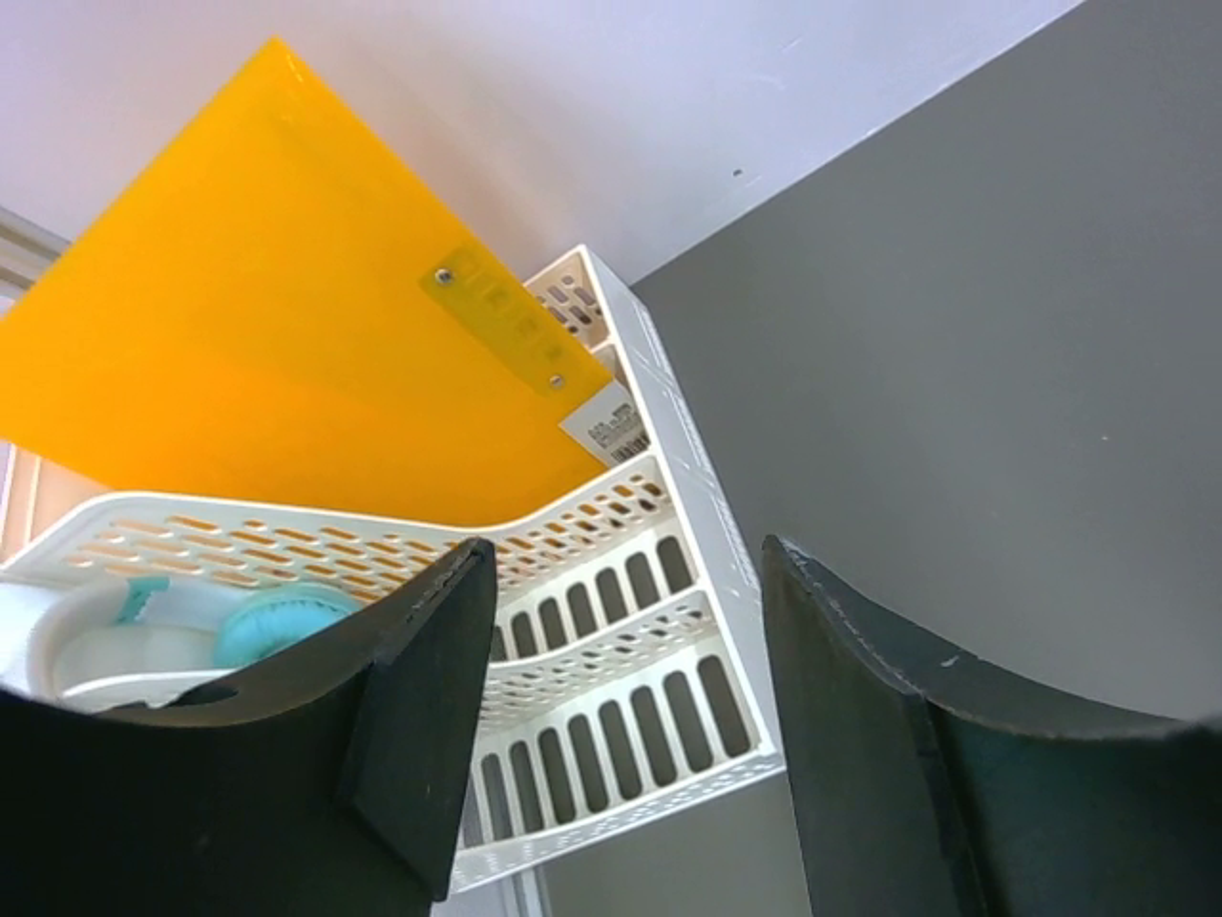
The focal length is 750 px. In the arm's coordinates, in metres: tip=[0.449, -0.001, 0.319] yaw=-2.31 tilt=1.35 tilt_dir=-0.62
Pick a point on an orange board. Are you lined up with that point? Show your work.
Orange board: pixel (277, 325)
Where the gripper would land if lowered straight down: (913, 717)
Error right in the picture ≈ -0.218 m
Error up in the picture ≈ 0.164 m
Picture right, in the arm's axes = (cos(yaw), sin(yaw)) = (cos(-2.31), sin(-2.31)) = (-0.674, -0.739)
Picture up, in the arm's axes = (-sin(yaw), cos(yaw)) = (0.739, -0.674)
Move = error right × picture right + error up × picture up = -0.218 × (-0.674, -0.739) + 0.164 × (0.739, -0.674) = (0.268, 0.051) m
Target = tip + move = (0.449, -0.001) + (0.268, 0.051) = (0.717, 0.050) m
Distance to move = √(0.268² + 0.051²) = 0.273 m
Lined up (within 0.02 m)? 0.273 ≥ 0.02, so no
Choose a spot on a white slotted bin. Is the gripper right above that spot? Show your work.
White slotted bin: pixel (631, 711)
Where the gripper would land if lowered straight down: (913, 717)
Error right in the picture ≈ -0.162 m
Error up in the picture ≈ 0.012 m
Picture right, in the arm's axes = (cos(yaw), sin(yaw)) = (cos(-2.31), sin(-2.31)) = (-0.674, -0.739)
Picture up, in the arm's axes = (-sin(yaw), cos(yaw)) = (0.739, -0.674)
Move = error right × picture right + error up × picture up = -0.162 × (-0.674, -0.739) + 0.012 × (0.739, -0.674) = (0.118, 0.112) m
Target = tip + move = (0.449, -0.001) + (0.118, 0.112) = (0.567, 0.111) m
Distance to move = √(0.118² + 0.112²) = 0.163 m
Lined up (within 0.02 m)? 0.163 ≥ 0.02, so no
